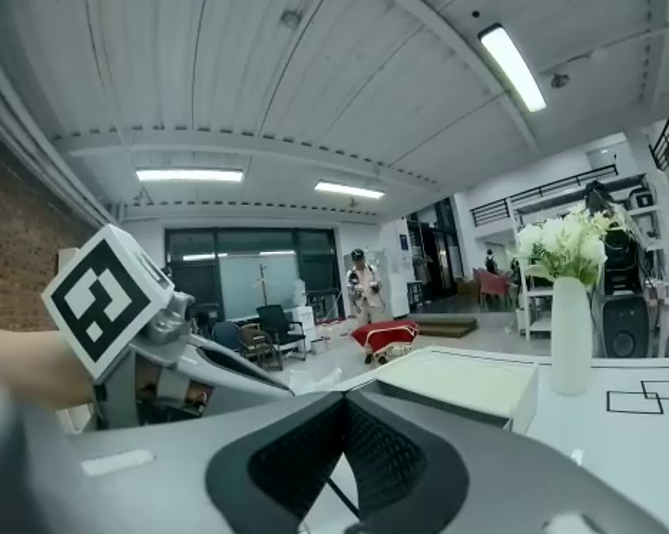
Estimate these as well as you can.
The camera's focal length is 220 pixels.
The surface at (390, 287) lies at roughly 4.47 m from the camera.
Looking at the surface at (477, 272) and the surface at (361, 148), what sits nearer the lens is the surface at (361, 148).
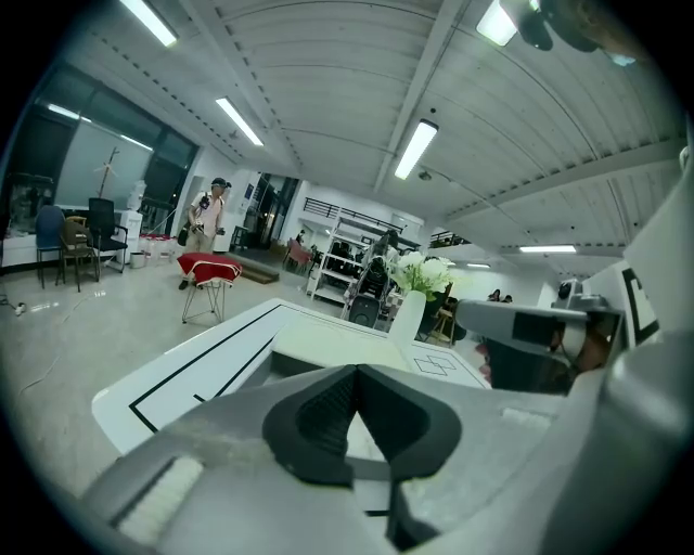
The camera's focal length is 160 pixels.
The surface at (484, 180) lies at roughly 1.72 m from the camera.
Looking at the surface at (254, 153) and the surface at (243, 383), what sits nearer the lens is the surface at (243, 383).
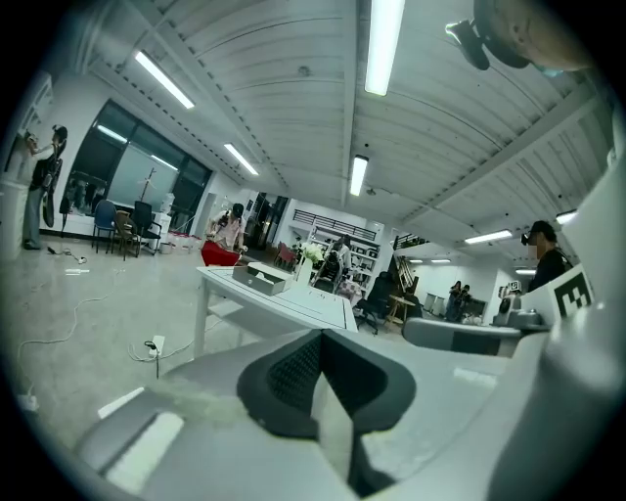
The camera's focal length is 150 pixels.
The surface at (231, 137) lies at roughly 2.30 m from the camera.
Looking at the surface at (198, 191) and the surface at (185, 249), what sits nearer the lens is the surface at (185, 249).
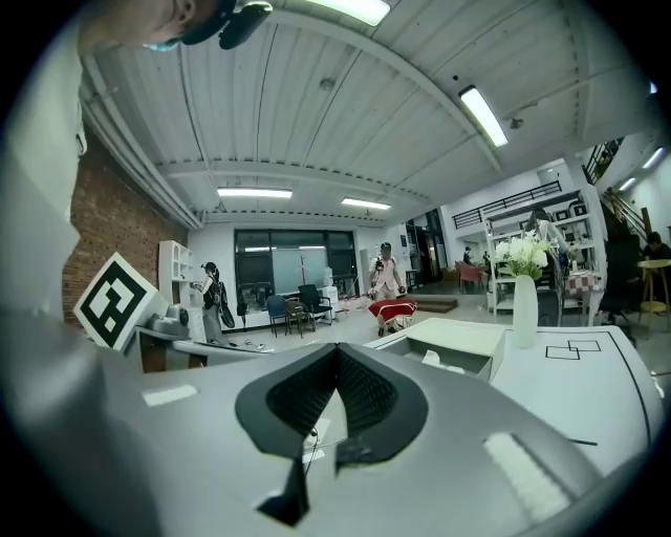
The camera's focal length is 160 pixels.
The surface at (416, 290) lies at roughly 4.62 m from the camera.
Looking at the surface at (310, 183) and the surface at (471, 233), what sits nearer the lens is the surface at (310, 183).
